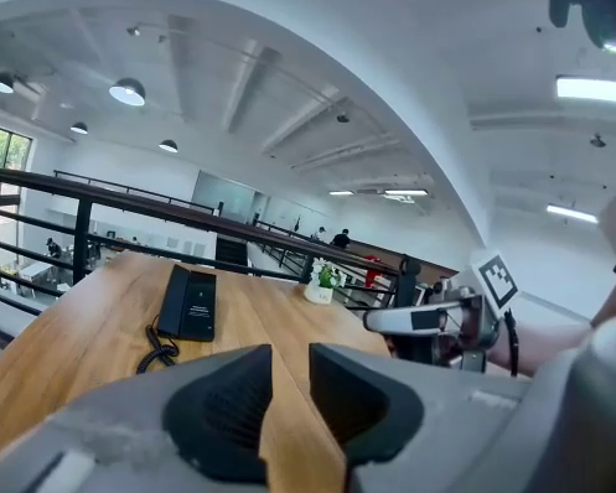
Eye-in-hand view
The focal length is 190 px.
Prompt: Which is nearest the camera out of the handset and point (402, 130)?
Response: That's the handset.

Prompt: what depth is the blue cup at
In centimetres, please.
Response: No blue cup in view, so I can't say.

